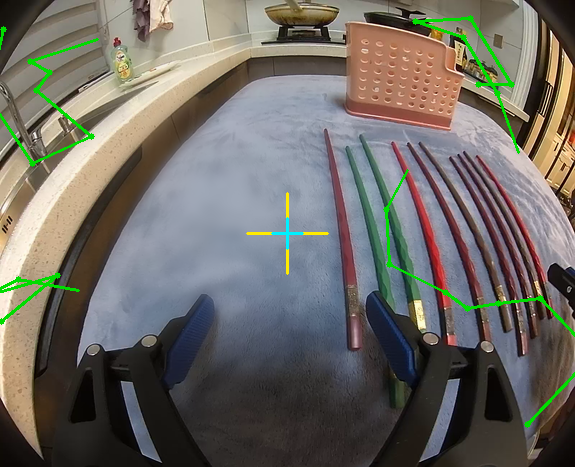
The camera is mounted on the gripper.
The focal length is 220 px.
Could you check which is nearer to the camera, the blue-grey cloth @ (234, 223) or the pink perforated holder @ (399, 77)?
The blue-grey cloth, I think.
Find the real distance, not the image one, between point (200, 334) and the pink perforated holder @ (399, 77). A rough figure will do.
Straight line: 0.35 m.
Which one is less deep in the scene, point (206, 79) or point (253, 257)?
The nearer one is point (253, 257).
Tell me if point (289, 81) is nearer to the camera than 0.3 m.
No.
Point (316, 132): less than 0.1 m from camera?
No.
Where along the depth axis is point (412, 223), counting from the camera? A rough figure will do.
Close to 0.16 m.
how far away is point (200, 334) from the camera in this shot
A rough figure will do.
Looks like 0.10 m.
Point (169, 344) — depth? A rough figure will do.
It's 0.07 m away.
